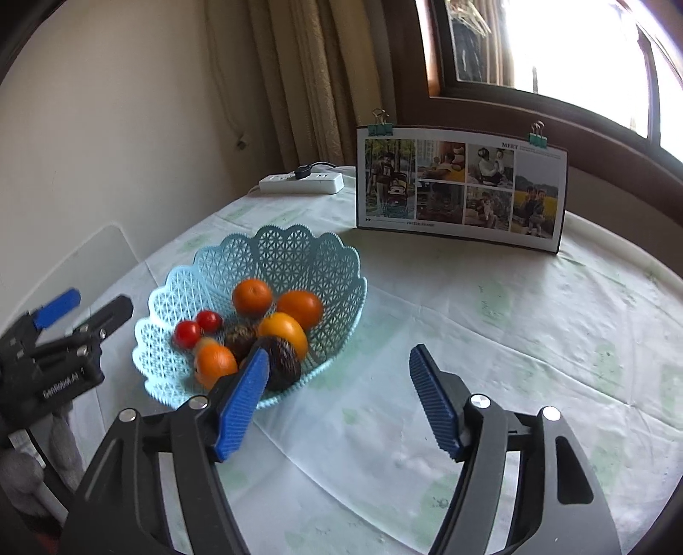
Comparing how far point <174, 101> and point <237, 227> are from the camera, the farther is point <174, 101>.
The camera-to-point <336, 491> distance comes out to 12.9 cm.
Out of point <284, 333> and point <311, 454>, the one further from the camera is point <284, 333>.
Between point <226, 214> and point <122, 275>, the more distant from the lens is point <122, 275>.
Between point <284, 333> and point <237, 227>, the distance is 30.6 cm.
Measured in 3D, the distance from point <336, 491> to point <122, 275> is 80.3 cm.
